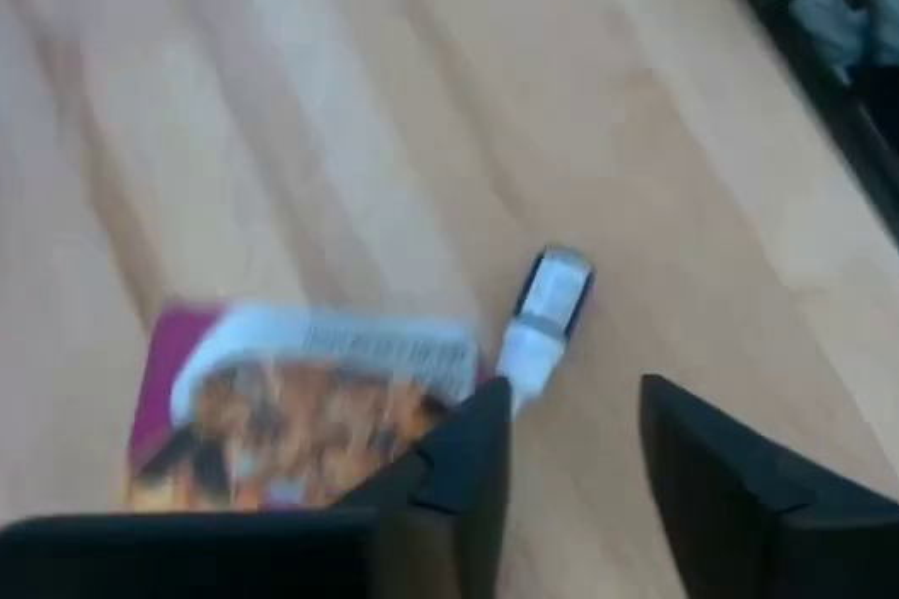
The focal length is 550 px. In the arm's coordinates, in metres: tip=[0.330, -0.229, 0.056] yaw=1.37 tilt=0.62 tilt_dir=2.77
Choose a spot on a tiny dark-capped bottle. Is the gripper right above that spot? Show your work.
Tiny dark-capped bottle: at (543, 310)
Where the gripper would land: (533, 412)
Offset right in the picture: about 0.001 m
Offset up in the picture: about 0.028 m
Picture right, in the arm's axes = (cos(yaw), sin(yaw)) = (cos(1.37), sin(1.37)) = (0.199, 0.980)
Picture up, in the arm's axes = (-sin(yaw), cos(yaw)) = (-0.980, 0.199)
Move = offset right * picture right + offset up * picture up = 0.001 * (0.199, 0.980) + 0.028 * (-0.980, 0.199) = (-0.027, 0.007) m
New position = tip + move = (0.330, -0.229) + (-0.027, 0.007) = (0.303, -0.222) m
Length of the move = sqrt((-0.027)^2 + 0.007^2) = 0.028 m
Lined up (within 0.02 m)? 0.028 >= 0.02, so no
